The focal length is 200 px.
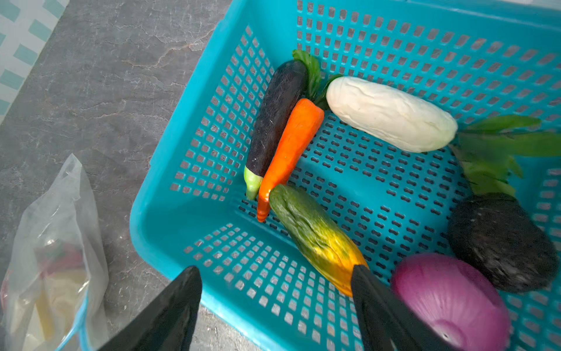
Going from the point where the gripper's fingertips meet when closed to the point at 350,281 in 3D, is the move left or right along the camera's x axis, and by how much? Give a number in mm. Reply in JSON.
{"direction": "right", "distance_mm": 32}

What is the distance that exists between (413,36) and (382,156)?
0.112 meters

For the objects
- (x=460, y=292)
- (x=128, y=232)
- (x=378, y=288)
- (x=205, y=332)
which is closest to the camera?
(x=378, y=288)

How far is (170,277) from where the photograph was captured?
147 mm

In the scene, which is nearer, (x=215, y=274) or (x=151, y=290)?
(x=215, y=274)

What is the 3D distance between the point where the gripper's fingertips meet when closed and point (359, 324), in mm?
40

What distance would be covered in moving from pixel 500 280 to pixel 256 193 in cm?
22.2

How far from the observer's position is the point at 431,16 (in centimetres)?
15.3

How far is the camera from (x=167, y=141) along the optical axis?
0.174 metres

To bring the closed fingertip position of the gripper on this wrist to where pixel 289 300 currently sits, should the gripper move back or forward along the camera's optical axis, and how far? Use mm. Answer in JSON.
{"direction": "forward", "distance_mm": 61}

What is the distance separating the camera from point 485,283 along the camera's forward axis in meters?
0.146

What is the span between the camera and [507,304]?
0.154m

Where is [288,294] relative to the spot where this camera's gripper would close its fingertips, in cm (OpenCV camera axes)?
(1.1, 4.7, 6.7)

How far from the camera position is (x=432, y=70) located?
18.3 cm

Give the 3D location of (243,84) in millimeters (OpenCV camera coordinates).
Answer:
(-36, -86, 217)

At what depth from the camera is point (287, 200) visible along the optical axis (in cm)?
19.7

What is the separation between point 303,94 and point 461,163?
178mm

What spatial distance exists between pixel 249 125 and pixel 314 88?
3.52 inches

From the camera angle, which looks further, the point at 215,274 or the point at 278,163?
the point at 278,163

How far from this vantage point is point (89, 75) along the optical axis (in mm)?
359

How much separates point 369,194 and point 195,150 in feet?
0.637

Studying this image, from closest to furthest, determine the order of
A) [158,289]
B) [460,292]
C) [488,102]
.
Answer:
[460,292]
[488,102]
[158,289]

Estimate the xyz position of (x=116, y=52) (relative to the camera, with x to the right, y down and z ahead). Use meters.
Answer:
(-0.287, -0.194, 0.354)

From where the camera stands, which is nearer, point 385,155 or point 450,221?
point 450,221

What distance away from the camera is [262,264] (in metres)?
0.185

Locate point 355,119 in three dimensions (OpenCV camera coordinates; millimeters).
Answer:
(86, -49, 213)

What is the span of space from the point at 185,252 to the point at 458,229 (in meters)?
0.239
